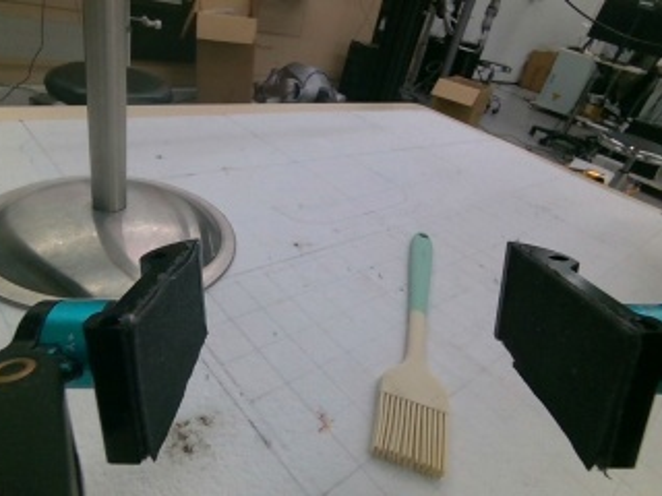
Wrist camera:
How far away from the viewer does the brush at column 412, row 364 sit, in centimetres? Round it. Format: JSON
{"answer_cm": 23}
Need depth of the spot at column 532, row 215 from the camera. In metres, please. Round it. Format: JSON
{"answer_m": 0.46}
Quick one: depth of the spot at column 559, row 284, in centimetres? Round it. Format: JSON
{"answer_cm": 9}
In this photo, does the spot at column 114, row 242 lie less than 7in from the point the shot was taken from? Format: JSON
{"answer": false}
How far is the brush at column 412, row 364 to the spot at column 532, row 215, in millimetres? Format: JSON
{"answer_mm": 290}
